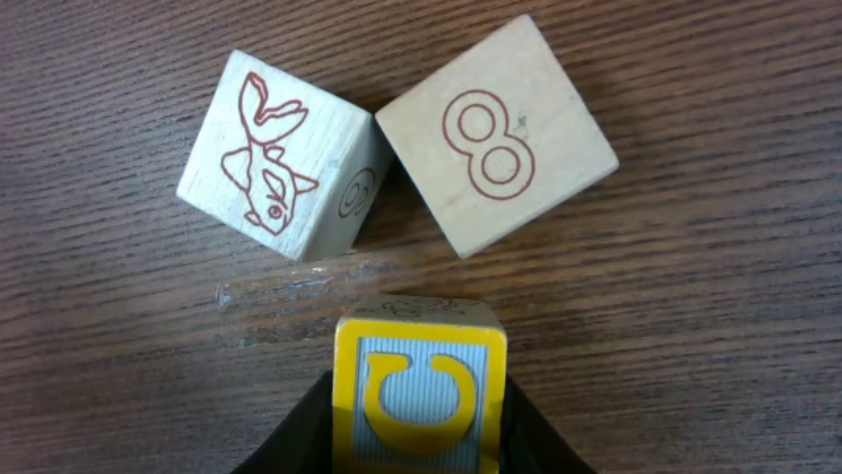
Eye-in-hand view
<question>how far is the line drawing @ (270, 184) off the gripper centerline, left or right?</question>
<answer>It comes to 2.6 cm to the left.</answer>
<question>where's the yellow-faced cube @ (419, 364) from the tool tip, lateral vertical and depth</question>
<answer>Approximately 0.1 cm to the right, 2.2 cm up and 1.5 cm back.</answer>
